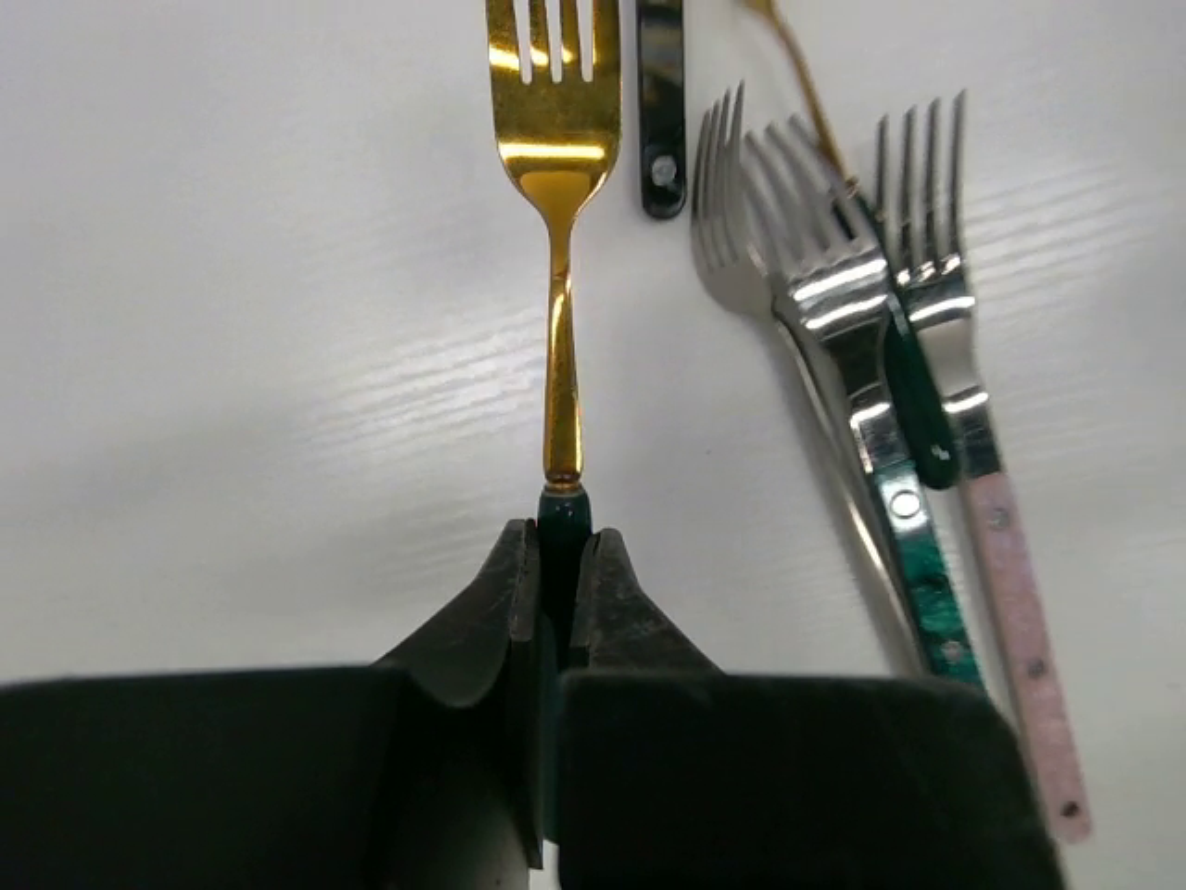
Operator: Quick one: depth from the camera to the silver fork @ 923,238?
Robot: About 7.7 inches from the camera.
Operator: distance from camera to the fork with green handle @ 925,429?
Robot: About 7.8 inches.
